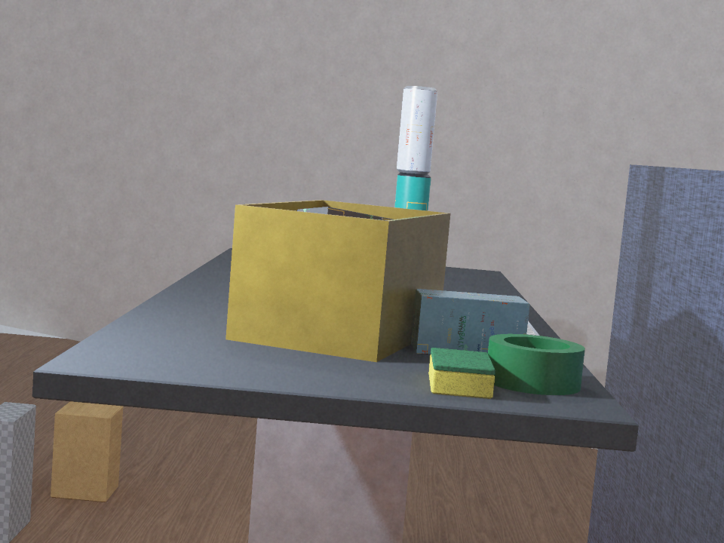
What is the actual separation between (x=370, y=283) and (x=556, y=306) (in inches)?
134.72

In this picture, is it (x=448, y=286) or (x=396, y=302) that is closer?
(x=396, y=302)

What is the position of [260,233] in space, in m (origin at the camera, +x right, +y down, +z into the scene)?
(-0.125, -0.047, 1.334)

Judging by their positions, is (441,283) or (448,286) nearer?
(441,283)

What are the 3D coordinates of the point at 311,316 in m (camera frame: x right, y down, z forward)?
(-0.061, 0.055, 1.321)

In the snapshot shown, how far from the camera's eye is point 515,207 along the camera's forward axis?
4673mm

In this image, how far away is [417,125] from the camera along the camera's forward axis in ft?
5.477

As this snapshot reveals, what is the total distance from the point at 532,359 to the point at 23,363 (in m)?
4.458

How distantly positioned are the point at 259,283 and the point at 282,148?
392.6cm

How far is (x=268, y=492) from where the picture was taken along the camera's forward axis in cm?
282.9

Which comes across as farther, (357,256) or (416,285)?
(416,285)

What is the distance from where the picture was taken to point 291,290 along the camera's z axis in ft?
4.353

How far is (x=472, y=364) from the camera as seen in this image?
1.168 metres

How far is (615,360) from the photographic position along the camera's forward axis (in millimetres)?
2403

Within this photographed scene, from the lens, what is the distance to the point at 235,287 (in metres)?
1.351

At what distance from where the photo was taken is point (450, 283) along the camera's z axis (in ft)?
7.020

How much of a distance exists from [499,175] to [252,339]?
3464 millimetres

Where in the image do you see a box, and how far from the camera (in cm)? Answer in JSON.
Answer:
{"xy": [464, 320], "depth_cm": 137.4}

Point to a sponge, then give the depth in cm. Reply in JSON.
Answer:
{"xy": [461, 373], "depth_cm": 115.1}
